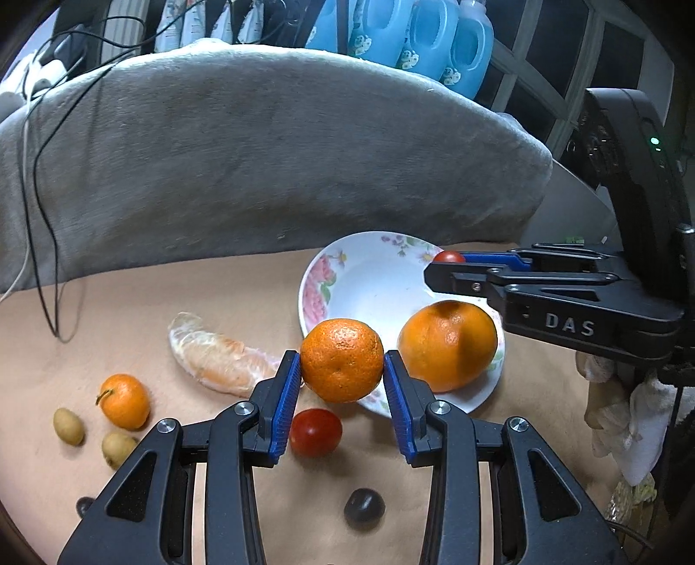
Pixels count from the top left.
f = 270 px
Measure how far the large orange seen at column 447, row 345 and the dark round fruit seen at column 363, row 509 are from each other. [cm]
approx 11.0 cm
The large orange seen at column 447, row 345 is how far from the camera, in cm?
Roughly 15.3 cm from the viewpoint.
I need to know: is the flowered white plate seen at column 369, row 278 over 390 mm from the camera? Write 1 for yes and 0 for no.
0
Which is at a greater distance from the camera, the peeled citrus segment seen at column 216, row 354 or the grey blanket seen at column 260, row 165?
Probably the grey blanket.
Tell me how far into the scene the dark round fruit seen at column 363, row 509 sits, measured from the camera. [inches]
Roughly 4.3 in from the viewpoint.
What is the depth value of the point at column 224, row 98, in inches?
Roughly 5.2 in.
